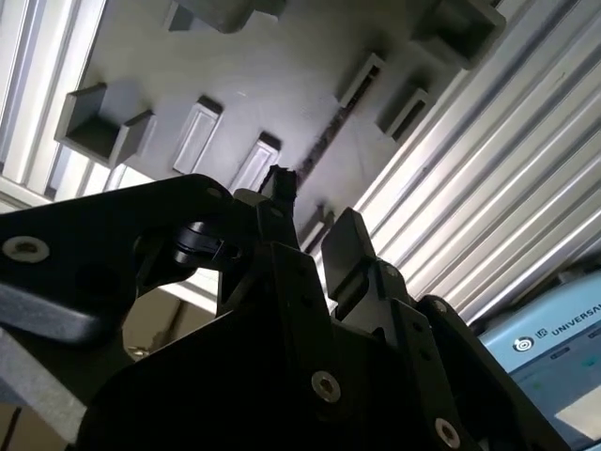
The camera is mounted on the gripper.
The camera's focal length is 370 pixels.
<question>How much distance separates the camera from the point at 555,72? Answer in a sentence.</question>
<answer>Measured from the camera, the point at 555,72 is 24.6 centimeters away.</answer>
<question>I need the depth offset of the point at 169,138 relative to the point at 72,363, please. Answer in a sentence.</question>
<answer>The point at 169,138 sits deeper in the scene than the point at 72,363, by 20.1 centimeters.</answer>
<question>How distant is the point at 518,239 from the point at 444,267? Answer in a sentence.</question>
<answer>As the crow flies, the point at 444,267 to the point at 518,239 is 6.4 centimeters.</answer>
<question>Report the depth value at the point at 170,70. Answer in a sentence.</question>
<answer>Measured from the camera, the point at 170,70 is 24.1 centimeters away.</answer>
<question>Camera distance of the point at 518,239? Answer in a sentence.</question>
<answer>Measured from the camera, the point at 518,239 is 30.9 centimeters away.</answer>
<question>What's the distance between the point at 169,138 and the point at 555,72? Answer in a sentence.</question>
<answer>Measured in 3D, the distance from the point at 169,138 to the point at 555,72 is 26.7 centimeters.</answer>
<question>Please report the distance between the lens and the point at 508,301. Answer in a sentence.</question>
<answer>Looking through the camera, the point at 508,301 is about 34.1 centimeters away.</answer>
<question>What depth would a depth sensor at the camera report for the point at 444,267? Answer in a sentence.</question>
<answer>From where the picture was taken, the point at 444,267 is about 32.5 centimeters away.</answer>
